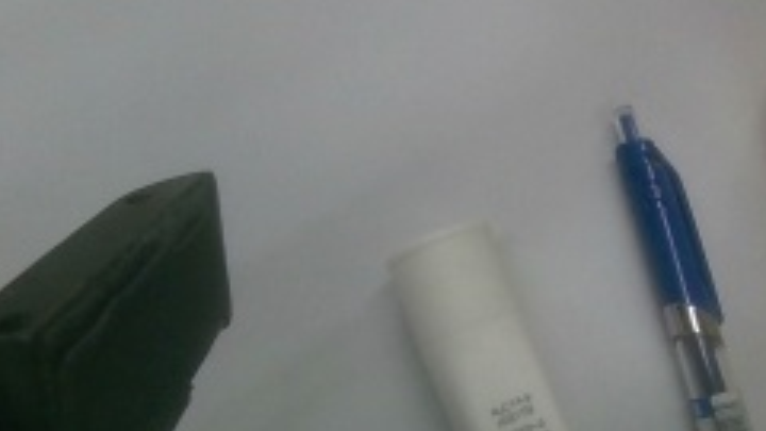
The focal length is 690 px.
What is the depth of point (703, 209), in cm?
18.3
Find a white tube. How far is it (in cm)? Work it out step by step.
Location: (448, 279)
Edges: (447, 414), (542, 377)
Apparent size = √((542 − 447)² + (414 − 377)²) = 102 px
Actual size ≈ 2.1 cm
Distance from the camera = focal length × actual size ÷ apparent size = 690 × 2.1 ÷ 102 = 14.2 cm
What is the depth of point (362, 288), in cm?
16.1
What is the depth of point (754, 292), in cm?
17.5
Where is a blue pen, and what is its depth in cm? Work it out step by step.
Location: (694, 317)
Edges: (668, 333), (723, 317)
Apparent size = √((723 − 668)² + (333 − 317)²) = 57 px
Actual size ≈ 1.4 cm
Distance from the camera = focal length × actual size ÷ apparent size = 690 × 1.4 ÷ 57 = 16.9 cm
